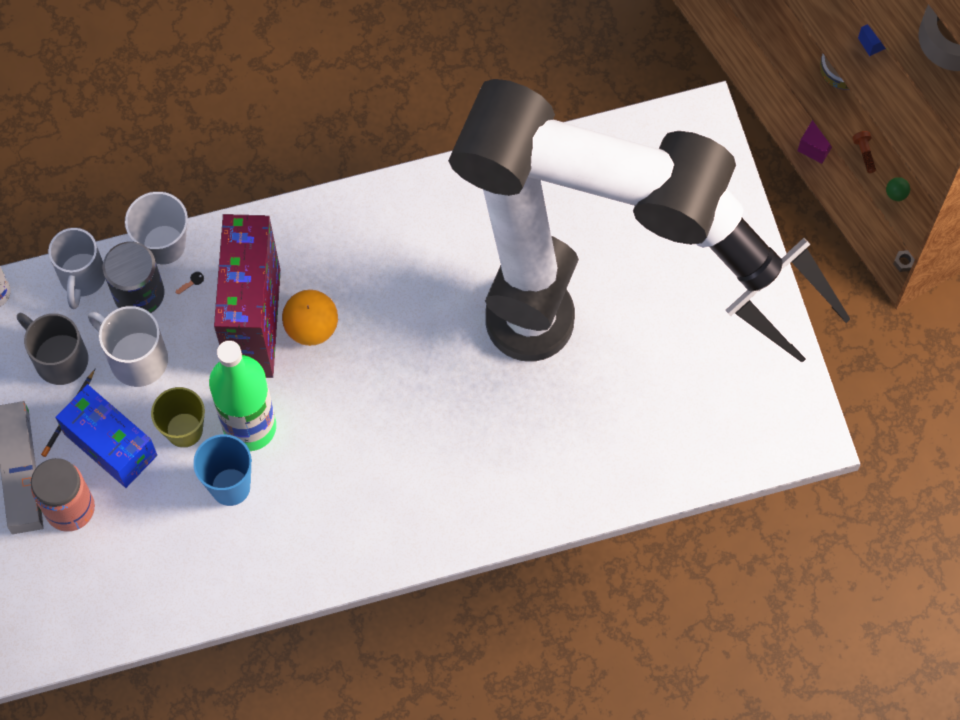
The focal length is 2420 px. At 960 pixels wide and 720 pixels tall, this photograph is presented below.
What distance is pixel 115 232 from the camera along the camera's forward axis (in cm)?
423.7

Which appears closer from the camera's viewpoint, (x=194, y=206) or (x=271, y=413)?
(x=271, y=413)

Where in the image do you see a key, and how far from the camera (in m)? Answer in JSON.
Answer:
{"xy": [193, 280], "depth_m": 3.487}

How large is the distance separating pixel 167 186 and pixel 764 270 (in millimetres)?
1551

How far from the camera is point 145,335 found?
345.7cm

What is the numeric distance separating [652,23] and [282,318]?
49.27 inches

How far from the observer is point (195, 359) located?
3449mm

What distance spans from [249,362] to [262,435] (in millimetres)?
176

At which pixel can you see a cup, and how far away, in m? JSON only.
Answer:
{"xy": [158, 225], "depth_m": 3.512}

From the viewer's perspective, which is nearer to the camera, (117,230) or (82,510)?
(82,510)

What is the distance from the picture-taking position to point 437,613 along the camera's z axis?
400.2cm

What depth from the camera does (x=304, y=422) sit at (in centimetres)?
341.6

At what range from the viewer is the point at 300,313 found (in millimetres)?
3396

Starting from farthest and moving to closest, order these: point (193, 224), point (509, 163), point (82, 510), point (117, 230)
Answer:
point (117, 230) → point (193, 224) → point (82, 510) → point (509, 163)

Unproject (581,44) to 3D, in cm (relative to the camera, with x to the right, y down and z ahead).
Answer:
(18.3, -56.9, 436.4)

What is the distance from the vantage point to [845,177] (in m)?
4.27

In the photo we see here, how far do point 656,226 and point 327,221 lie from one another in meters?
0.69

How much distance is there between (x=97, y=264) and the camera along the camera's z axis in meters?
3.43

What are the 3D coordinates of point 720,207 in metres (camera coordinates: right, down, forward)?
(0.296, -0.187, 2.974)
